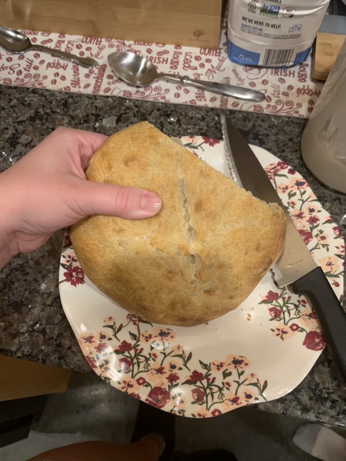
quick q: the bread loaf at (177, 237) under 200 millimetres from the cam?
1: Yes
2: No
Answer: 2: No
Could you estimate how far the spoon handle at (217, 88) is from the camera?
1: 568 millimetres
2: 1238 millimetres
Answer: 1: 568 millimetres
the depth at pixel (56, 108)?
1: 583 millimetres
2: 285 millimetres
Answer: 1: 583 millimetres
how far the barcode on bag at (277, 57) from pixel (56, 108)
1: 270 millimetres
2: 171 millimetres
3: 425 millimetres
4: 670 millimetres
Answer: 1: 270 millimetres
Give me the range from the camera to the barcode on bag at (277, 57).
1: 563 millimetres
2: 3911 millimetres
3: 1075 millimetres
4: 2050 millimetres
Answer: 1: 563 millimetres
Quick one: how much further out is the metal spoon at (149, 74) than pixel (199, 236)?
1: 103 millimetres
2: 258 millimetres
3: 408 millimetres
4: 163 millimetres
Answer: 4: 163 millimetres
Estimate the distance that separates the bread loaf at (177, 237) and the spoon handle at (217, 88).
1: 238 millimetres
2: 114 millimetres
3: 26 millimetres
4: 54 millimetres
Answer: 1: 238 millimetres
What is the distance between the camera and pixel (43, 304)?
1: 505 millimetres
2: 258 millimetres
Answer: 1: 505 millimetres
